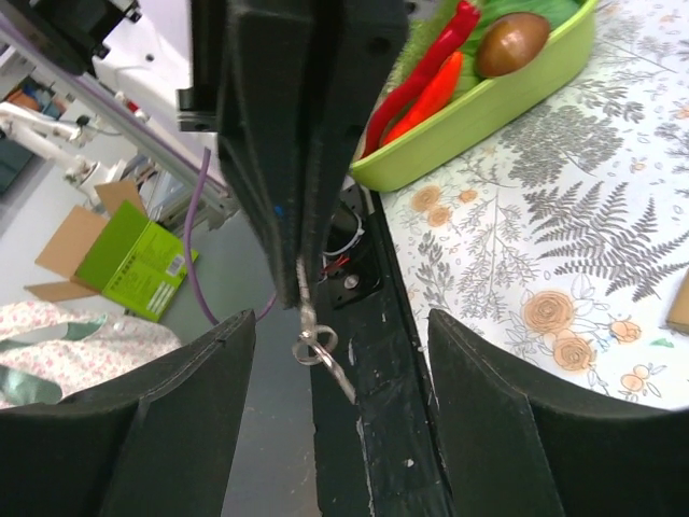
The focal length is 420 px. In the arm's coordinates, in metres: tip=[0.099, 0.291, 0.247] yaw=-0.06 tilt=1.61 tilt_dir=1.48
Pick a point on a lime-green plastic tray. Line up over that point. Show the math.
Lime-green plastic tray: pixel (491, 105)
Spot straight below the gripper: (532, 480)
Offset right in the image ≈ 0.079 m (measured parallel to the ground, though from here the point appears left of the landing spot)
Offset up in the image ≈ 0.354 m
Image right, in the arm's axes = (cos(yaw), sin(yaw)) = (cos(-0.06), sin(-0.06)) = (0.998, -0.060)
Image up, in the arm's axes = (-sin(yaw), cos(yaw)) = (0.060, 0.998)
Move = offset right * image right + offset up * image up = 0.079 * (0.998, -0.060) + 0.354 * (0.060, 0.998) = (0.100, 0.349) m
New position = tip + move = (0.099, 0.291) + (0.100, 0.349) = (0.199, 0.640) m
Distance to move = sqrt(0.100^2 + 0.349^2) = 0.363 m
Already lined up (within 0.02 m)? 0.363 >= 0.02, so no
